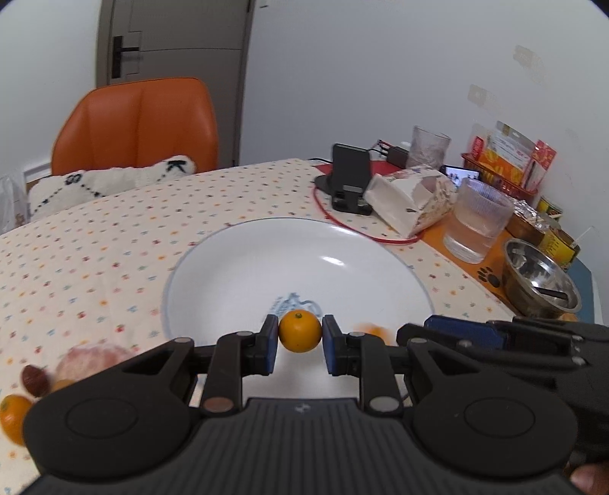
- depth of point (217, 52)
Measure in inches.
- Around 50.1 in.
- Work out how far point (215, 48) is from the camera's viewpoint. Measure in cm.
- Around 125.3 cm.
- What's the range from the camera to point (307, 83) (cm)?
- Around 111.2 cm.
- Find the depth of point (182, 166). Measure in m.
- Around 0.573 m.
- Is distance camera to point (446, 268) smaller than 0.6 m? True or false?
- True.
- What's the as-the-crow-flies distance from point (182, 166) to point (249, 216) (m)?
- Around 0.332 m.
